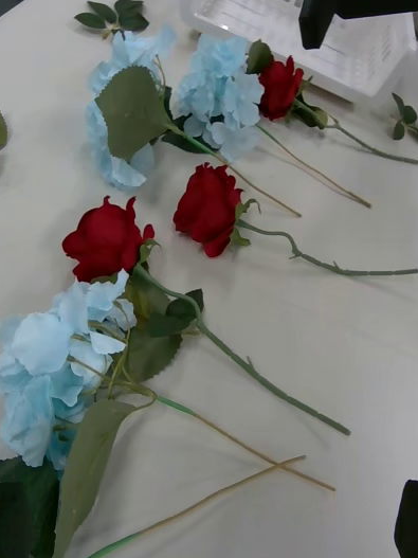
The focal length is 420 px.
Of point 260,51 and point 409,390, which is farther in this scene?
point 260,51

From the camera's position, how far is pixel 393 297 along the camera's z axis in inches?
19.75

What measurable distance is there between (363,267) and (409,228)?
0.425ft

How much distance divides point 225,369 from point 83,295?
0.158 m

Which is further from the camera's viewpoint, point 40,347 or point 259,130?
point 259,130

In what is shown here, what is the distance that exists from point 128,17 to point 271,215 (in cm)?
41.2

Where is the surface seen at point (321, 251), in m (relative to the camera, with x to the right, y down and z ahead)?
(0.138, -0.034, 0.508)

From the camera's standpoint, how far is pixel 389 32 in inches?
29.58

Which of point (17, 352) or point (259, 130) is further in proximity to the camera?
point (259, 130)

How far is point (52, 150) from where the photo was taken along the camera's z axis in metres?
0.469

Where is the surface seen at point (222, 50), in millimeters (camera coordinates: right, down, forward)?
(17, -276, 503)

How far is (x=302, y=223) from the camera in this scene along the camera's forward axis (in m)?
0.524

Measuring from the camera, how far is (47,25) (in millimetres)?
587

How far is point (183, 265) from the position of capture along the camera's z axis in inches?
17.18

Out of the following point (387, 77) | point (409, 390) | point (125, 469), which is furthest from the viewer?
point (387, 77)

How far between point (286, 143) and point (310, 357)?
0.334 metres

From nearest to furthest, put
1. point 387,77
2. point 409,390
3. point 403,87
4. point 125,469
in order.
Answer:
point 125,469 → point 409,390 → point 387,77 → point 403,87

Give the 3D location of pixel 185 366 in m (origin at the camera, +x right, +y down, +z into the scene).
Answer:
(-0.021, 0.080, 0.377)

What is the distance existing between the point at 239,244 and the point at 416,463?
28.5 centimetres

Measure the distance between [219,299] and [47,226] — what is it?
18.7 cm

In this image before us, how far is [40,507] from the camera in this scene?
0.245 metres

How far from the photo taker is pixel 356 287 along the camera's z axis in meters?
0.492

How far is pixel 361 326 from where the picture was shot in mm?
462
